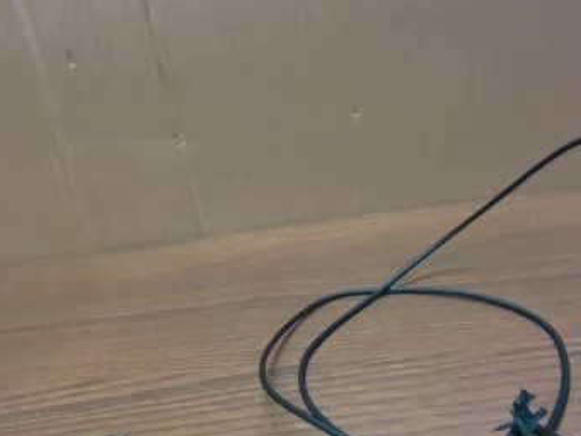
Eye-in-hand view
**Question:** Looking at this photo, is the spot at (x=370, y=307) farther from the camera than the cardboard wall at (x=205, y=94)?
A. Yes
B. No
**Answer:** B

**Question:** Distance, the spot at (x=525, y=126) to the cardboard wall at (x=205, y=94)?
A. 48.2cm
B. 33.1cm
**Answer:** B

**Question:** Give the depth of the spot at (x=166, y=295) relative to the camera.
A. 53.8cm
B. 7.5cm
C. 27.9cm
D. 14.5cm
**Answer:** A

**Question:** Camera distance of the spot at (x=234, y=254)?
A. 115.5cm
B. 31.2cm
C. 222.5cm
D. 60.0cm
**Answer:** D

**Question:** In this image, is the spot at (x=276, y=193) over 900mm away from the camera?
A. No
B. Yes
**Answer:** A

